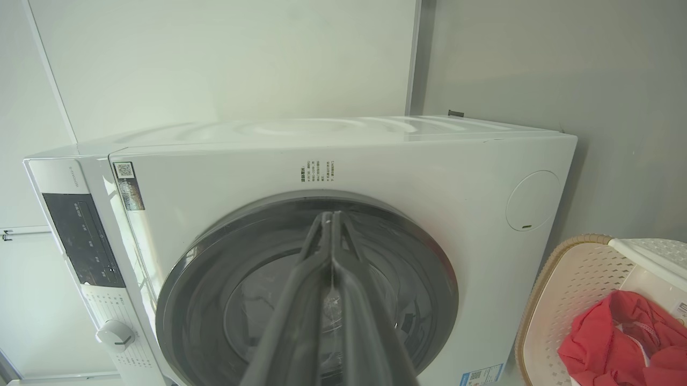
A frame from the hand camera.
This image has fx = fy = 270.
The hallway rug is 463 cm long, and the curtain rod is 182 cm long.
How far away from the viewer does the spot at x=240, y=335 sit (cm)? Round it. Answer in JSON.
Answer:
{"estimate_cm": 47}
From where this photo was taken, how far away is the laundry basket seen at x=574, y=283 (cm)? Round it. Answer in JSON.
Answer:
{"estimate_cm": 37}
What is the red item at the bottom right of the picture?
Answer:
A piece of red cloth.
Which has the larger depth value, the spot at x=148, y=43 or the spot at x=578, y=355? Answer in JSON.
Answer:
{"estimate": "spot at x=148, y=43"}
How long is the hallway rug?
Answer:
The hallway rug is 463 cm long.
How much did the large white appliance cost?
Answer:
Can't tell from the photo.
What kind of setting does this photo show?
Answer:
A laundry area.
